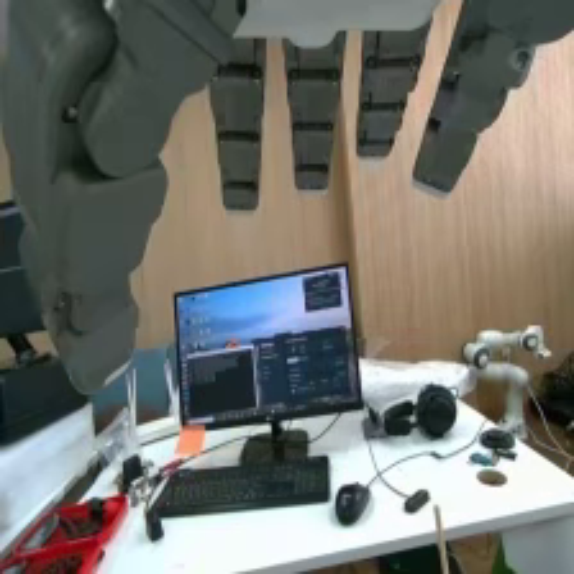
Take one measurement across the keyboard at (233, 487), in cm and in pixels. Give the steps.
True size ~ 43.5 cm
Edges: (158, 495), (329, 479)
Size in the image = sqrt((329 - 158)**2 + (495 - 479)**2) = 172 px
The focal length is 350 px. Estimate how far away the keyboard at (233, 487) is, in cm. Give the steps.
Depth = focal length * true size / size in the image = 350 * 43.5 / 172 = 88.5 cm
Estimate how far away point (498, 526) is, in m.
0.672
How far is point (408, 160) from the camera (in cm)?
255.2
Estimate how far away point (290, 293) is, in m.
1.050
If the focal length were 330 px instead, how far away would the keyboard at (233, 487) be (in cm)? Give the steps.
Depth = focal length * true size / size in the image = 330 * 43.5 / 172 = 83.5 cm
